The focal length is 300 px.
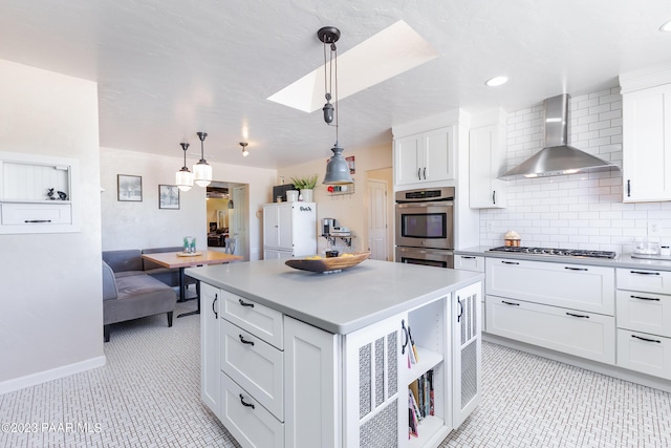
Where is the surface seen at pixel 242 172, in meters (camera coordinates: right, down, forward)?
(-1.99, -1.10, 6.37)

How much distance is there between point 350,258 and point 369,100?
5.88ft

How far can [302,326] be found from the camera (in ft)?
3.64

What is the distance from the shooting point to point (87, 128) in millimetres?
2461

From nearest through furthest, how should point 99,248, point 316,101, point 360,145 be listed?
point 99,248, point 316,101, point 360,145

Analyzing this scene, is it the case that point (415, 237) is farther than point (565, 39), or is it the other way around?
point (415, 237)

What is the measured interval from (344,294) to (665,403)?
2450 millimetres

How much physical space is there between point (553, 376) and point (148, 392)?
3.10 m

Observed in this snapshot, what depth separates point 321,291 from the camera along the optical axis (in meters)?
1.38

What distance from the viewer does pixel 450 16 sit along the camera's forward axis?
1.71 metres

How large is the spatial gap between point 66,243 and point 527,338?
13.2 feet

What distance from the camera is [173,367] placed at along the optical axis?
2.51 metres

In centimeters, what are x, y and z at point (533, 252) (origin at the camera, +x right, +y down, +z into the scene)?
(185, 27, 278)

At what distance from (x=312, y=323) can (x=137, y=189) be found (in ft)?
17.6

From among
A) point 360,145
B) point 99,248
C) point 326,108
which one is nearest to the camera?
point 326,108

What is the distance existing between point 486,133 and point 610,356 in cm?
226

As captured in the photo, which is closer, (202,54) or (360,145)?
(202,54)

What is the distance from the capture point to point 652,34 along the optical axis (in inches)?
73.5

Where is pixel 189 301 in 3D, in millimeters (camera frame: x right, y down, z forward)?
(-2267, 1203, 4594)

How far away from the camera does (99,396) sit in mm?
2100

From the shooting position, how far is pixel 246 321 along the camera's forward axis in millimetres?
1419

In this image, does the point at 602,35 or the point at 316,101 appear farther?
the point at 316,101

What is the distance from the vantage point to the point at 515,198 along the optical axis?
3285mm
